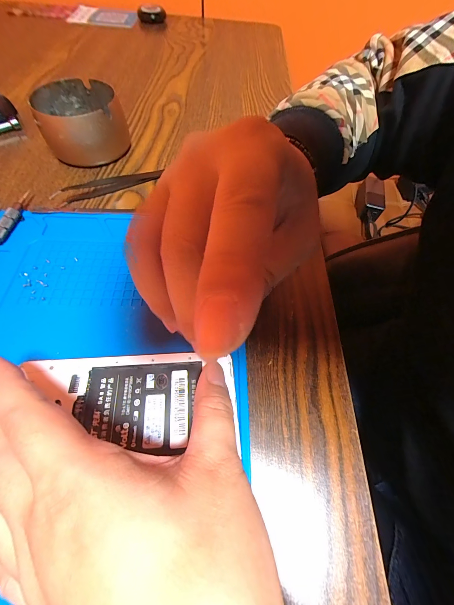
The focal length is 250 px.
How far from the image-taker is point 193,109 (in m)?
0.35

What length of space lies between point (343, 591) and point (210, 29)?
2.641 feet

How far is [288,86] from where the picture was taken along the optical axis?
39.9 cm

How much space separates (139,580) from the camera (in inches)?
2.93

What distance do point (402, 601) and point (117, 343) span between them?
370 mm

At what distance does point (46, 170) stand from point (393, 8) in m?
0.72

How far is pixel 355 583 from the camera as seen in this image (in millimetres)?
128

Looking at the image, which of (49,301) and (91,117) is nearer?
(49,301)

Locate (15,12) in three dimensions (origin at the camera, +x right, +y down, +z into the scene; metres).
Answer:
(-0.433, -0.594, 0.508)

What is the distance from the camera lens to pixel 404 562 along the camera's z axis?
267mm

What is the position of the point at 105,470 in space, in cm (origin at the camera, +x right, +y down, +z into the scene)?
(-4.7, 6.4, 9.5)

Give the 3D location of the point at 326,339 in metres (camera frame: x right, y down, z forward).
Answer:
(0.078, 0.028, 0.193)

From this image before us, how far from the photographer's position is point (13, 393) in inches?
4.51

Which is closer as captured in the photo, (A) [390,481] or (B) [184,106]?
(A) [390,481]

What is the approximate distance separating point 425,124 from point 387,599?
0.34 metres

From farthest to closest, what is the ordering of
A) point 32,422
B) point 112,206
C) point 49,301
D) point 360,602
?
point 112,206, point 49,301, point 360,602, point 32,422

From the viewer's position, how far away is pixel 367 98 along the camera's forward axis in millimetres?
236

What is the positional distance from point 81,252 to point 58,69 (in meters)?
0.38

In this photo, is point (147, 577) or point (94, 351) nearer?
point (147, 577)

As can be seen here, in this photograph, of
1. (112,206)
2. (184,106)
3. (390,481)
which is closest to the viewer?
(112,206)

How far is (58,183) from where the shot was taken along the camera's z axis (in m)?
0.26

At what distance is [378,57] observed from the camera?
0.815 feet

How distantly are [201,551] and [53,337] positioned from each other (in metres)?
0.16
